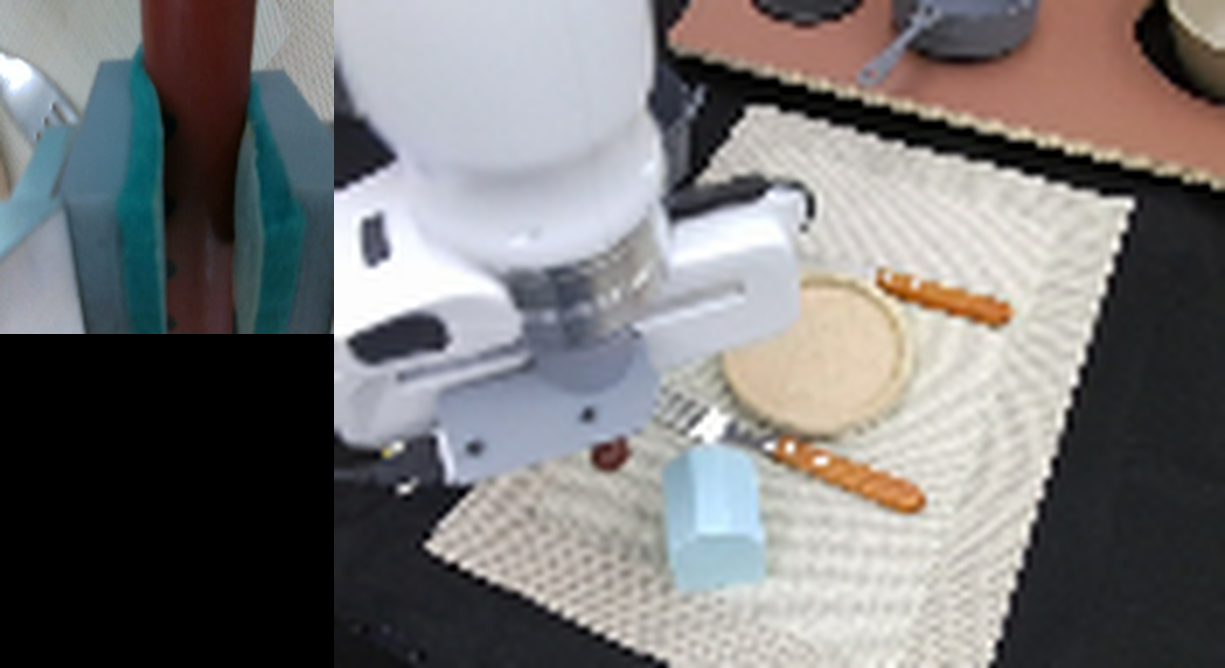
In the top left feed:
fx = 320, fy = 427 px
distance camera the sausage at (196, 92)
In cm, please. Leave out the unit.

7

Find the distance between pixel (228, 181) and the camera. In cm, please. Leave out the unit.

8

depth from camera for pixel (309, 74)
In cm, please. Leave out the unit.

16

